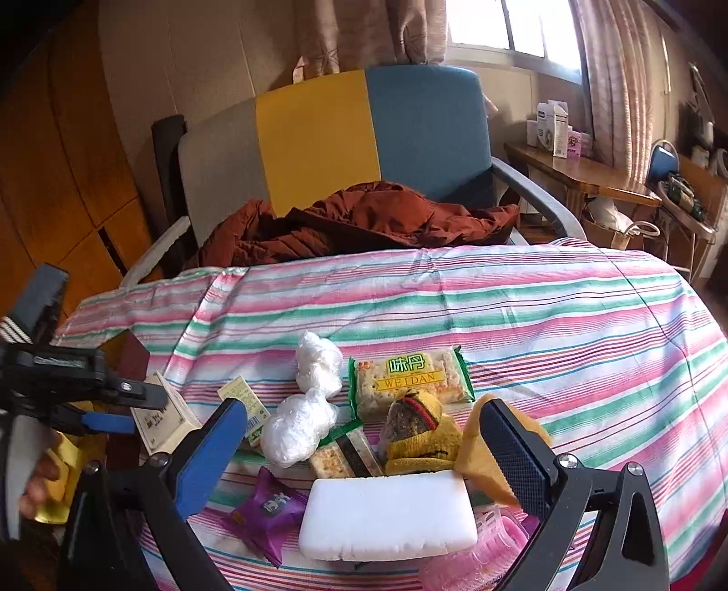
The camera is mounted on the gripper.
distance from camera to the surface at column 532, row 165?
In camera coordinates, the surface at column 532, row 165 has a depth of 75.7 centimetres.
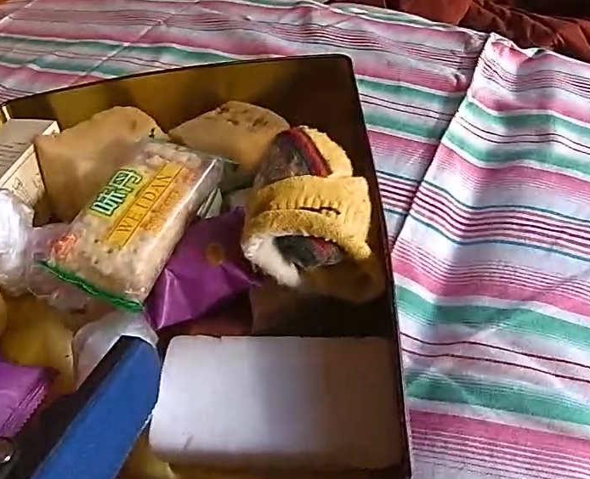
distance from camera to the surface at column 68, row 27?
In camera coordinates, the surface at column 68, row 27 has a depth of 58.0 centimetres.
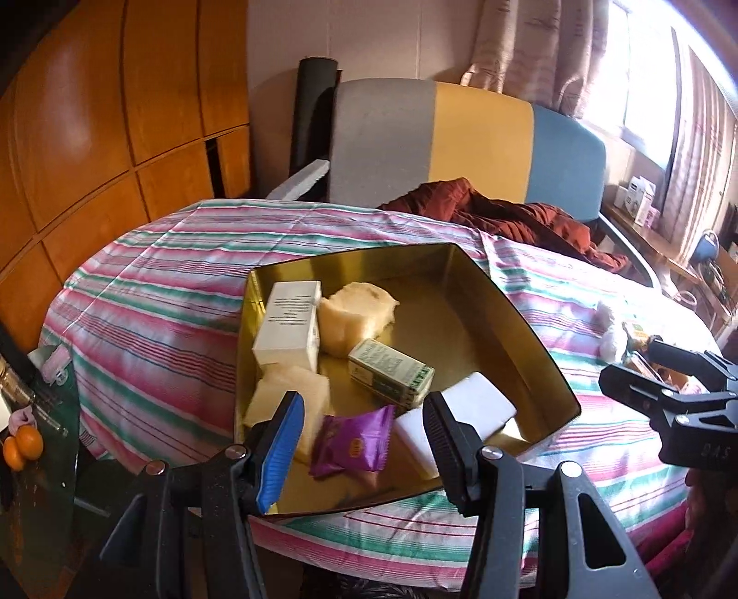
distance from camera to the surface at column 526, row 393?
In camera coordinates, the surface at column 526, row 393 has a depth of 25.5 centimetres.
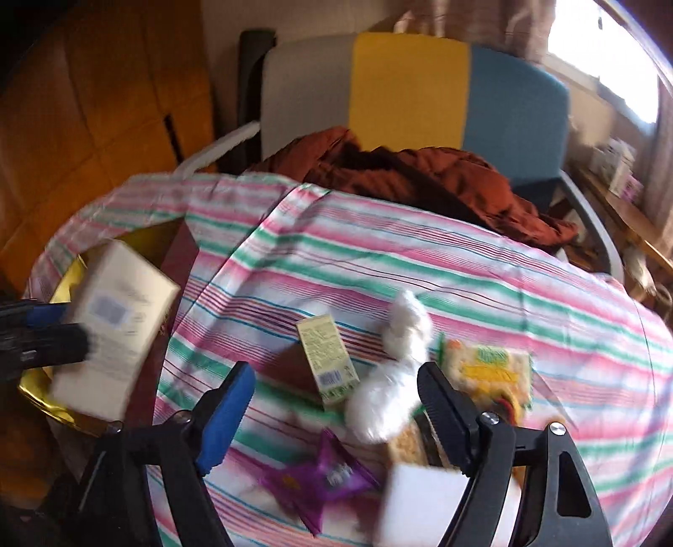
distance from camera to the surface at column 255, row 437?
In camera coordinates, the surface at column 255, row 437 has a depth of 17.6 centimetres.
